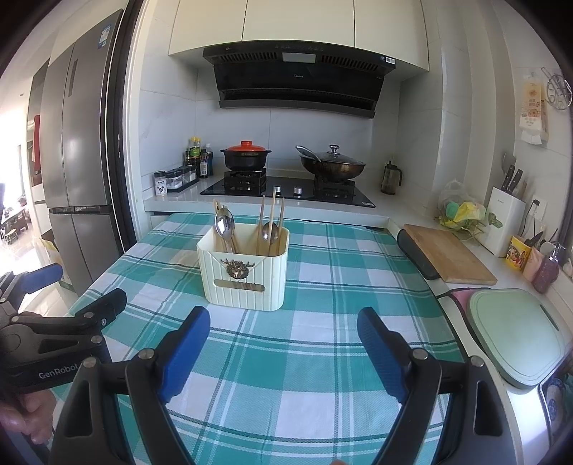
### At what distance from the camera does the spot at pixel column 398, row 105 appear? Answer in centimeters. Leave out the unit.
100.4

### dist the spot at pixel column 128, row 182 to the spot at pixel column 398, row 105? Answer in centimeters. Leave out the unit.
150.4

### Tell me if the spot at pixel column 402, row 330 is farther away than the spot at pixel column 287, row 160. (yes/no)
no

### Not the pixel distance, the real one: how far is the spot at pixel column 287, row 160 from the spot at pixel column 372, row 417? Answer in centimeters. Leave out the unit.
128.4

### Can you tell how far the spot at pixel column 372, row 417 is from the camera? Answer in centimeters. Leave out the unit.
22.0

